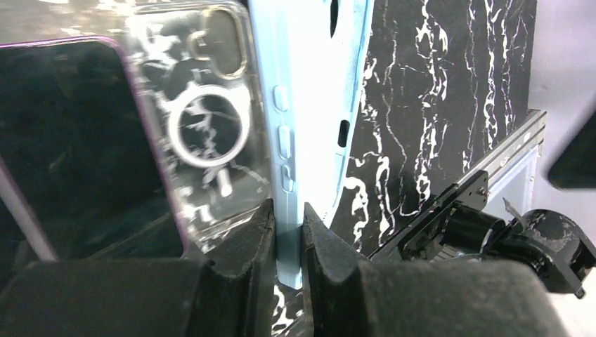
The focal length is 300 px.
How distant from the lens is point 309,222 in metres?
0.112

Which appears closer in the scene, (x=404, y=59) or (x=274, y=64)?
(x=274, y=64)

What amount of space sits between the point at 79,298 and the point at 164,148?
17.4 centimetres

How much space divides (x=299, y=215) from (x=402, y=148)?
259 mm

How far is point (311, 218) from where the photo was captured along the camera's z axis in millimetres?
116

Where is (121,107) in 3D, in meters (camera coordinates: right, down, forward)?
(-0.096, -0.036, 0.170)

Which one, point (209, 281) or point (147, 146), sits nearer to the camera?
point (209, 281)

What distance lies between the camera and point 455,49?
0.337 metres

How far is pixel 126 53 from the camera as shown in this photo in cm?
16.8

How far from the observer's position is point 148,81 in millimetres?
178

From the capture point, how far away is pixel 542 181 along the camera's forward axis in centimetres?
57.9

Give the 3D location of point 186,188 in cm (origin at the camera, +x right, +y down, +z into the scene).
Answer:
(-7.3, 1.2, 20.8)

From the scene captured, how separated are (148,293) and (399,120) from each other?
318 mm

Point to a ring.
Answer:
(211, 126)

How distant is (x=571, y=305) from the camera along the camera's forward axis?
30.3cm

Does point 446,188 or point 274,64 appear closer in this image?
point 274,64

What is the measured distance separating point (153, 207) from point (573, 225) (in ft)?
1.378

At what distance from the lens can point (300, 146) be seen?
86 millimetres
